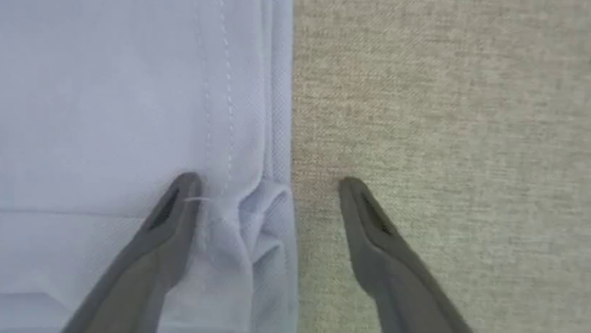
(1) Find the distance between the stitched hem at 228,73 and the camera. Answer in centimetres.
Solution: 10.0 centimetres
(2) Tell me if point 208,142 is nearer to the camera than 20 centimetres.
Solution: yep
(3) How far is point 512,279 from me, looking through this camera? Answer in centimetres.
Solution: 11.6 centimetres
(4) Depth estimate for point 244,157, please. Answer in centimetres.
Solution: 10.2 centimetres
